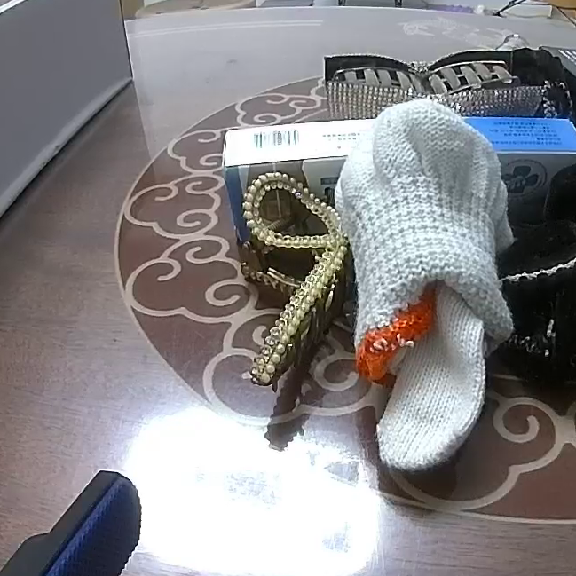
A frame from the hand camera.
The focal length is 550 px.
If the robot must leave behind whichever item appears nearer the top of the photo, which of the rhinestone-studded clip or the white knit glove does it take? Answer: The white knit glove.
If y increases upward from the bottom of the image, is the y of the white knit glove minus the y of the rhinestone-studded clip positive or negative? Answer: Negative.
